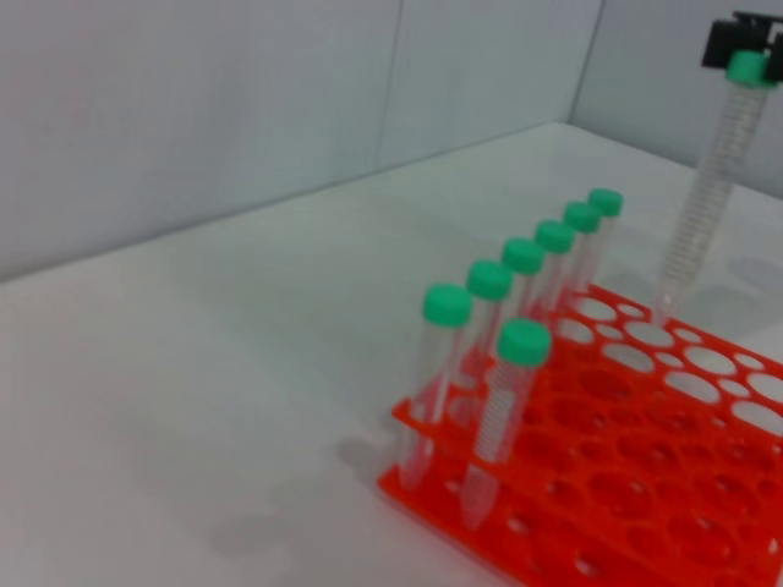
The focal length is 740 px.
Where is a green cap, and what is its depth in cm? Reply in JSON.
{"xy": [526, 341], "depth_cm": 29.8}
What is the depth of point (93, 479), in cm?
35.5
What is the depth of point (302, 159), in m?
0.654
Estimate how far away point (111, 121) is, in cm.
49.7
